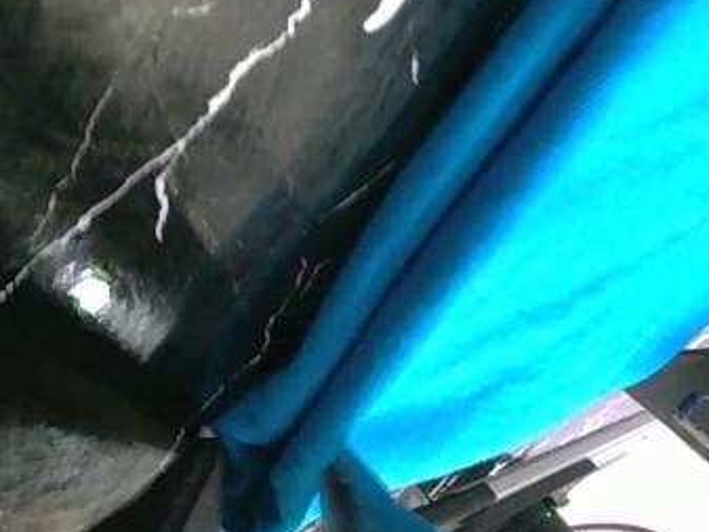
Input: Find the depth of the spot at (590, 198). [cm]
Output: approx. 14.5 cm
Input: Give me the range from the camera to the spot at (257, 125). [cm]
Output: approx. 8.8 cm
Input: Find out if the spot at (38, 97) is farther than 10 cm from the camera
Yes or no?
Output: no
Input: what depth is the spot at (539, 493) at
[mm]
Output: approx. 515 mm
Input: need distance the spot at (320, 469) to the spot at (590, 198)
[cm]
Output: approx. 6.4 cm
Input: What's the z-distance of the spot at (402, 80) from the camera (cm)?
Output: approx. 10.0 cm
